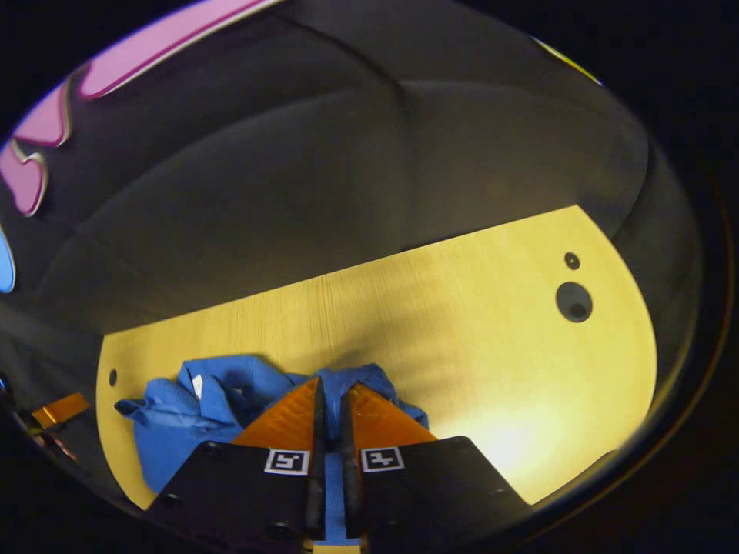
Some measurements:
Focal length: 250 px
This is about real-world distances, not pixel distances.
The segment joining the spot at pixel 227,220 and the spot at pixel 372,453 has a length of 219 millimeters.
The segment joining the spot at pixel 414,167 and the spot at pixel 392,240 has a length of 109 millimeters.
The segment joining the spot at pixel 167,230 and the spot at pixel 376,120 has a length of 212 millimeters.
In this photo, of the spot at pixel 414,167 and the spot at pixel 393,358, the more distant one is the spot at pixel 393,358.
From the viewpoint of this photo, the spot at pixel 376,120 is 140 millimeters away.
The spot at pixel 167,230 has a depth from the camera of 170 millimeters.
